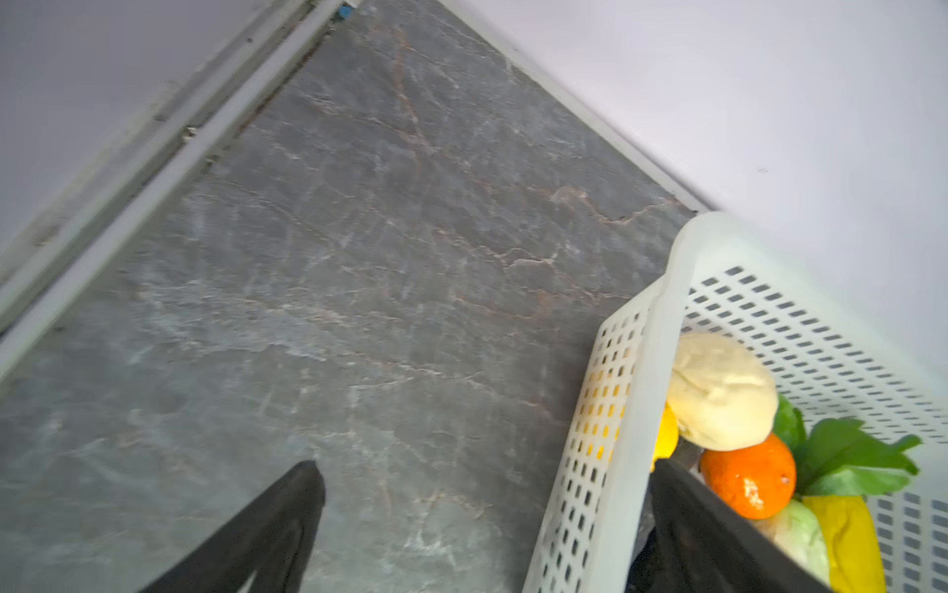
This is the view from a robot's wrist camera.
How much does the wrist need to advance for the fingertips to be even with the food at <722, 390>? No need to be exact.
9 centimeters.

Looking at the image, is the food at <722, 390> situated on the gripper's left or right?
Right for the food at <722, 390>.

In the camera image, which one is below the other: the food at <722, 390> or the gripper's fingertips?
In the camera image, the gripper's fingertips are below the food at <722, 390>.

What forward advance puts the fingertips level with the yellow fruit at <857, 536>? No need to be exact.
Close to 5 centimeters.

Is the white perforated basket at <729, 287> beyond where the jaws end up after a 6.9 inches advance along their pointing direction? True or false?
False.

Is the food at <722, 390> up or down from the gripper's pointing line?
To aim directly at the food at <722, 390>, the end effector must shift, in its own frame, down.

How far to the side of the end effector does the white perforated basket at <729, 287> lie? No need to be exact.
About 14 centimeters to the right, I think.

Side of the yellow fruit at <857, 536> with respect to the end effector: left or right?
Confirmed: right.

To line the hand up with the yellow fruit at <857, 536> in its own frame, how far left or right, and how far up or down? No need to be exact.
Move 23 centimeters to the right and 12 centimeters down.

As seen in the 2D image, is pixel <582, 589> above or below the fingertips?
In the 2D image, pixel <582, 589> is below the fingertips.

